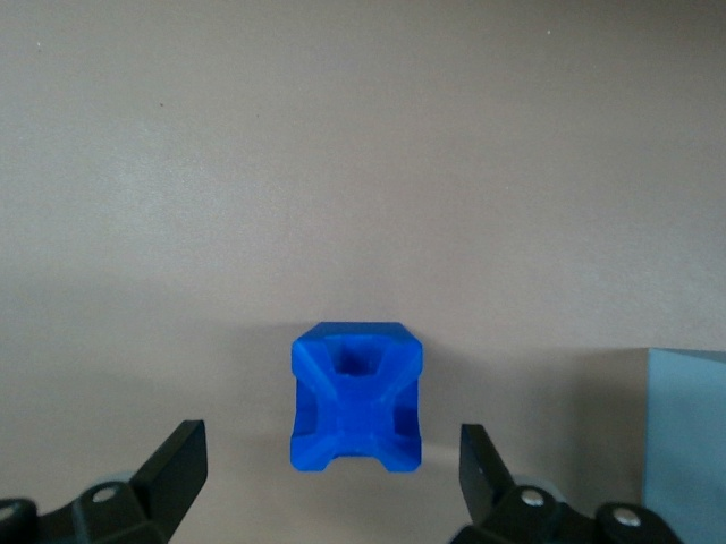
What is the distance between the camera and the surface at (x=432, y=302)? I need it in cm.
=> 22.8 cm
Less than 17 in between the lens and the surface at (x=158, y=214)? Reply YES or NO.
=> YES
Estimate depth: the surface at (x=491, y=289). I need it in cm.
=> 22.9 cm
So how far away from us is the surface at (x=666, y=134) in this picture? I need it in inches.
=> 9.2 in
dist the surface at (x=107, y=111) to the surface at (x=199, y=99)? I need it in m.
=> 0.048 m
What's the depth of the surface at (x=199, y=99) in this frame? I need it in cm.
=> 22.9 cm
